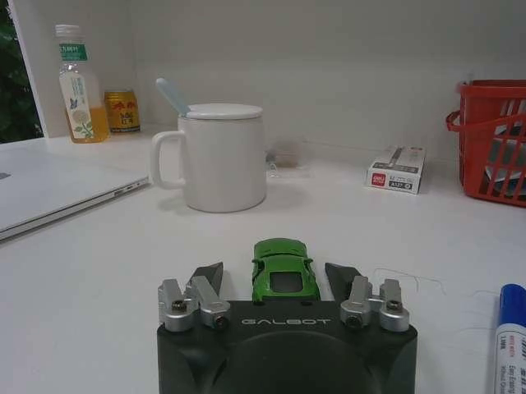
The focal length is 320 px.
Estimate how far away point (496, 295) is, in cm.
20.2
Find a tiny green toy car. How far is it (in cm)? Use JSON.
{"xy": [284, 268], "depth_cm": 19.0}
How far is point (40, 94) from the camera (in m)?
0.63
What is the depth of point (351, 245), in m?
0.26
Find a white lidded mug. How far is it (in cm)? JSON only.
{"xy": [219, 155], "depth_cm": 29.7}
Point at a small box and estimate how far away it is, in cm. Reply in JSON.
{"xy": [396, 168], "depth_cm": 37.3}
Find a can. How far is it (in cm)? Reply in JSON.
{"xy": [122, 111], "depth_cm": 65.8}
